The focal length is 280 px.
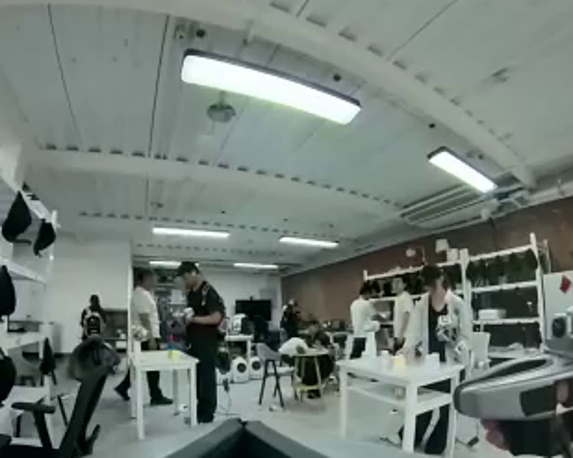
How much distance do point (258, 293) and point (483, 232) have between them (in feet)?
12.648

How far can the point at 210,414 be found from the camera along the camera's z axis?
2251 millimetres

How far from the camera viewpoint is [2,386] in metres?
0.746

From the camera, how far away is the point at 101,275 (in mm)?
4315

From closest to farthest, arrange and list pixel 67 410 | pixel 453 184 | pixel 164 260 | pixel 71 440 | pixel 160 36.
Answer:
1. pixel 71 440
2. pixel 160 36
3. pixel 67 410
4. pixel 453 184
5. pixel 164 260

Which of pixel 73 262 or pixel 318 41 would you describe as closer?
pixel 318 41

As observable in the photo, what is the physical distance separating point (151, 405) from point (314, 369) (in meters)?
2.110

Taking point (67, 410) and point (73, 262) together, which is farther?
point (73, 262)

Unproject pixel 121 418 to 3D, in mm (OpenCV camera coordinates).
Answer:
(-1708, 1975, 2171)

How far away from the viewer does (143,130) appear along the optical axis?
2.417 meters

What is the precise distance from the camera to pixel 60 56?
1436mm

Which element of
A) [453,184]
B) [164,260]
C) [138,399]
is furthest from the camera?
[164,260]

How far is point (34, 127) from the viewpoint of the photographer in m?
1.950

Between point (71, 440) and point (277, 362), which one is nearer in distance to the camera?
point (71, 440)

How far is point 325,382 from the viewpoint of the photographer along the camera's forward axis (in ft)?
11.527

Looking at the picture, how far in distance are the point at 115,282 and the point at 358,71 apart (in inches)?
191.01

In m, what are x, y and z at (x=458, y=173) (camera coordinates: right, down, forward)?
(1.764, -0.609, 2.774)

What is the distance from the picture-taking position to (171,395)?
116.62 inches

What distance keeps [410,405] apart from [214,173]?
2885 millimetres

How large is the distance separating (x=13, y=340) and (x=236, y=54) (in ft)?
7.391

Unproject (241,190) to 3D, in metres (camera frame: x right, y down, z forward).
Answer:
(-0.588, -0.535, 3.773)

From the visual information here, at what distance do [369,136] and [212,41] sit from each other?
1.729 metres

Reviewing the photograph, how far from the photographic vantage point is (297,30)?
1541 mm
